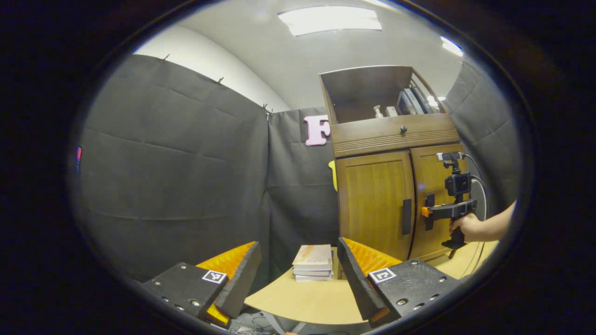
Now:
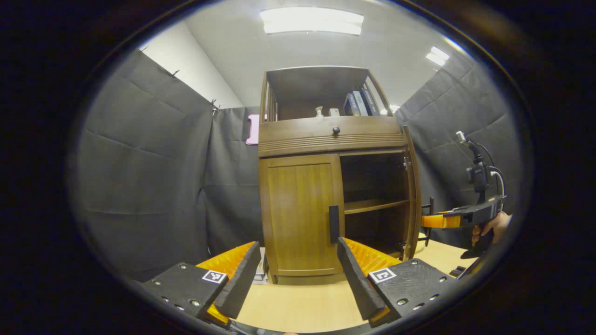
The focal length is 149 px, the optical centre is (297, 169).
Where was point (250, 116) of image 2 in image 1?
[306, 118]
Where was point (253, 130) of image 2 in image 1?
[311, 131]
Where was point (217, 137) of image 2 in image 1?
[277, 141]
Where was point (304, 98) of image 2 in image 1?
[358, 98]
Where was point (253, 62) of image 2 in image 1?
[298, 65]
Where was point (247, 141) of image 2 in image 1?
[307, 142]
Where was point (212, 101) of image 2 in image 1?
[264, 106]
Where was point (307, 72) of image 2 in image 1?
[356, 70]
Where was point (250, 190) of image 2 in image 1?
[314, 191]
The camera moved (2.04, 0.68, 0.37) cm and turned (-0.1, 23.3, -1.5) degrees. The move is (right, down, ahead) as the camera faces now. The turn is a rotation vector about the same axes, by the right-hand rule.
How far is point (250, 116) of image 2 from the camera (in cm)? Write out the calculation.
Same point in image 1: (306, 118)
Lens distortion: too large to triangulate
Estimated depth ≈ 113.6 cm
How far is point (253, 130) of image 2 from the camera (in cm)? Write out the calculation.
Same point in image 1: (311, 131)
Lens distortion: too large to triangulate
Estimated depth ≈ 110.9 cm
